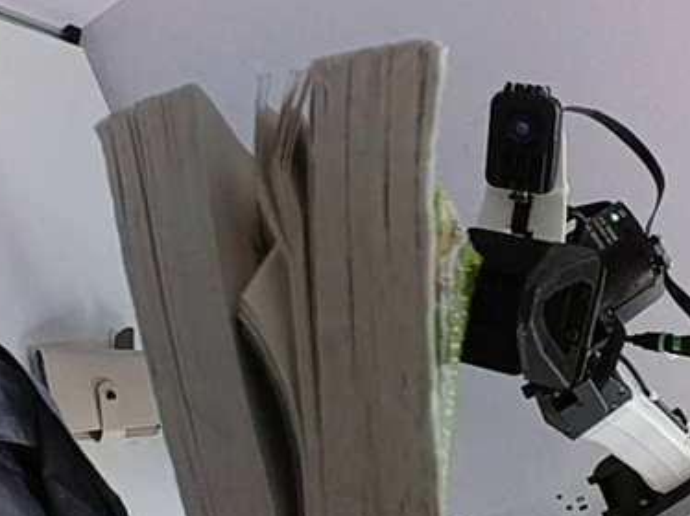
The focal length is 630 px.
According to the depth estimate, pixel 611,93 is 69 cm from the camera.
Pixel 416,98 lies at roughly 7 cm from the camera.
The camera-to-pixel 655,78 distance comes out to 68 cm.
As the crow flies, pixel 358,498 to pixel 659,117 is 75 cm.
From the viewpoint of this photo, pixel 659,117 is 68 cm away.
